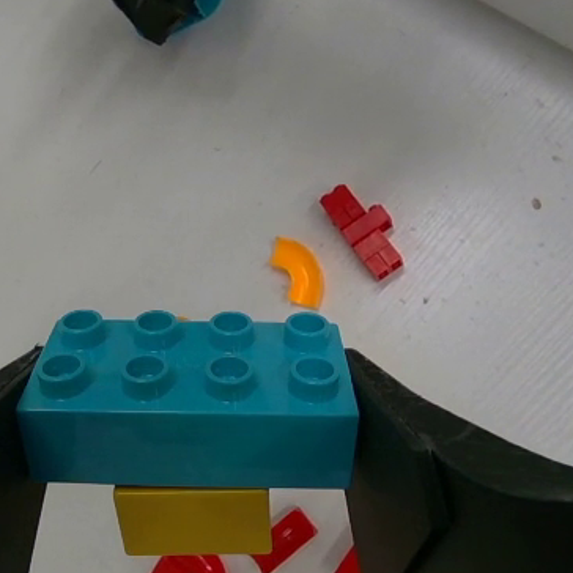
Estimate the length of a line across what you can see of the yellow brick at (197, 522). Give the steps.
Physical size ≈ 3.2 cm
Endpoints: (118, 522), (269, 522)
Size in the image = 269 - 118 = 151 px
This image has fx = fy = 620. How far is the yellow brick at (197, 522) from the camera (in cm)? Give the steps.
Distance = focal length * physical size / size in the image = 620 * 3.2 / 151 = 13.1 cm
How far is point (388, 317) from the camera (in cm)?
31.4
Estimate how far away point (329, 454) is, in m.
0.116
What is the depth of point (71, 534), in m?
0.351
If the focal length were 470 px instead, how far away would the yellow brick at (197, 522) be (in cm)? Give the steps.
Distance = focal length * physical size / size in the image = 470 * 3.2 / 151 = 10.0 cm
